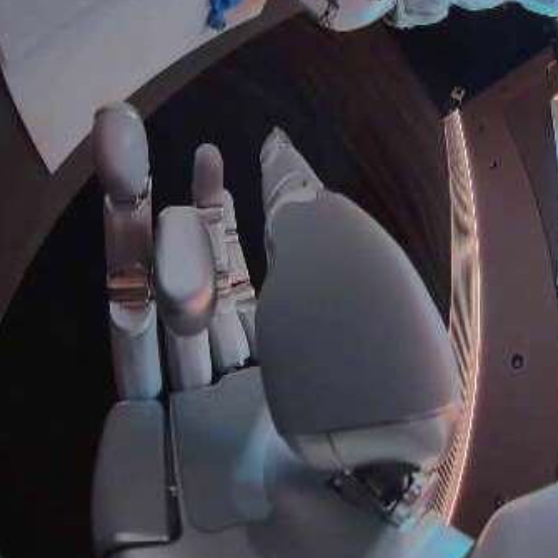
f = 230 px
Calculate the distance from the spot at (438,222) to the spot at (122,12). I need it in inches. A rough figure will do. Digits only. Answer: 81
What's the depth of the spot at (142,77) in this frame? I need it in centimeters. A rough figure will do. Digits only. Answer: 18
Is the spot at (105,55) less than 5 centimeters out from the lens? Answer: No
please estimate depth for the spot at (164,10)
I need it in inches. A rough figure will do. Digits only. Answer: 5
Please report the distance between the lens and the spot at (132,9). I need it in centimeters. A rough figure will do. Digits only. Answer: 10
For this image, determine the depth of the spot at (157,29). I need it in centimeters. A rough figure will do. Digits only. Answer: 14
